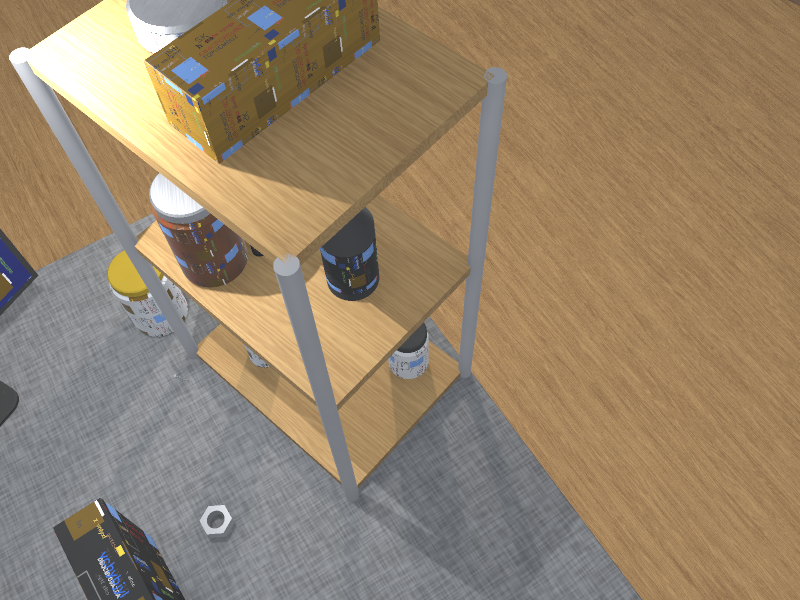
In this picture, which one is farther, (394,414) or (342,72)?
(394,414)

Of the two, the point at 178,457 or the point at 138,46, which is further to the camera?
the point at 178,457

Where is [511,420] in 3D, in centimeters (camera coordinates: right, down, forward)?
(29.7, 32.1, 210.5)

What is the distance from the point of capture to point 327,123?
65.2 cm

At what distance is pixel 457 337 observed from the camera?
7.320 feet

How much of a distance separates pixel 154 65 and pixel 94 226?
6.613ft

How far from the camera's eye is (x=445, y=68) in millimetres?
679

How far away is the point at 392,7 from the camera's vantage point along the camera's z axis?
2.907m

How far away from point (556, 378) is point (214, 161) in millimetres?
1663

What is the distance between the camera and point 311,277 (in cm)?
92.8

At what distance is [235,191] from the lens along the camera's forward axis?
0.620 metres

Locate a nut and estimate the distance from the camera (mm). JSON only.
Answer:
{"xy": [210, 515], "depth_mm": 1093}

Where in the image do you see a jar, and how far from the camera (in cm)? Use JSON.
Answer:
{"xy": [196, 236], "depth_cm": 82.9}

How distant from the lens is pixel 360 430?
1146mm

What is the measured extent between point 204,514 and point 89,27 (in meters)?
0.657

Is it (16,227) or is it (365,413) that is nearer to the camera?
(365,413)

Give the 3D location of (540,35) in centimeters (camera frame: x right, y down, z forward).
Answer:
(50.0, -94.2, 281.5)

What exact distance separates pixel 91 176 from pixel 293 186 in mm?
328

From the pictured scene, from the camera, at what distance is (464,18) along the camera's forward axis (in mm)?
2868
